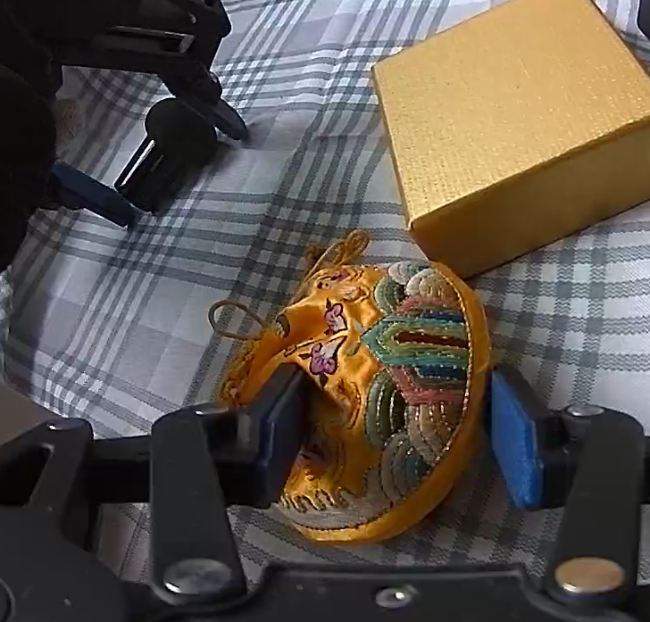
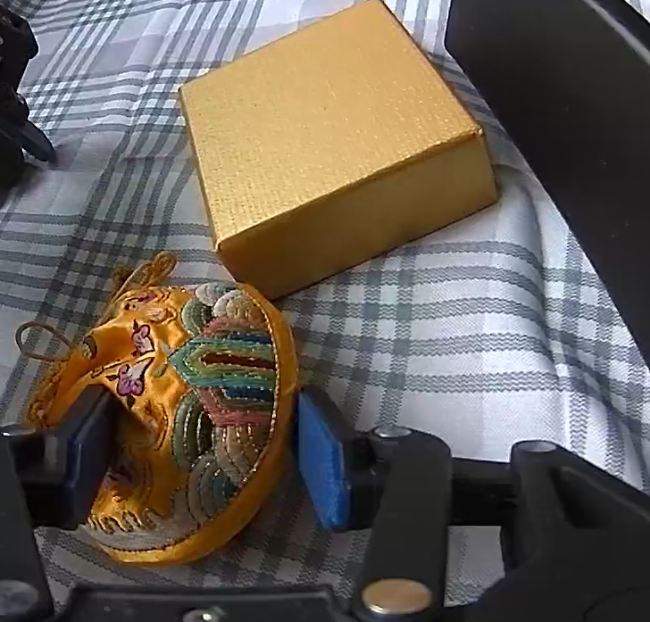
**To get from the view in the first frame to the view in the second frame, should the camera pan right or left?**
right

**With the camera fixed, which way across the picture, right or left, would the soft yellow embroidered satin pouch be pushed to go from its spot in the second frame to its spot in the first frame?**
right

